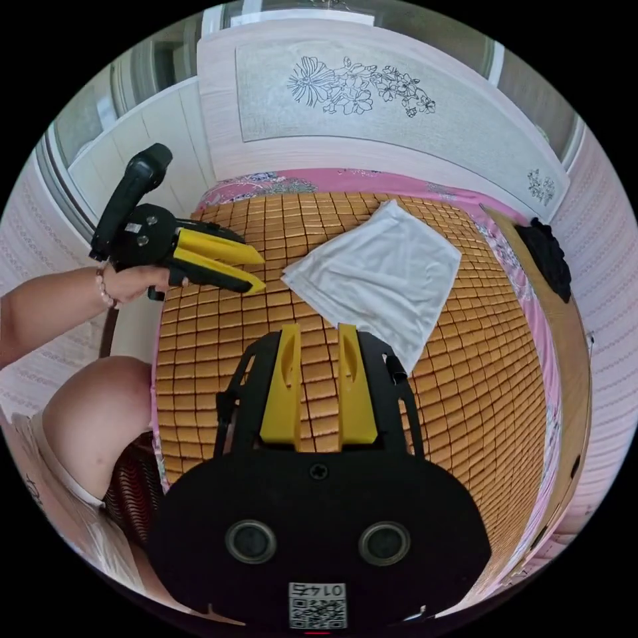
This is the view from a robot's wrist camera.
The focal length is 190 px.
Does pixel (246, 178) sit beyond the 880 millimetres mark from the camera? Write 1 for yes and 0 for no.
0
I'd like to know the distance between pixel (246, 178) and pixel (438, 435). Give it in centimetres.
78.2 centimetres.
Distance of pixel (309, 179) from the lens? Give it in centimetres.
49.1 centimetres.
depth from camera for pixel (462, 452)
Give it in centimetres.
18.7 centimetres.
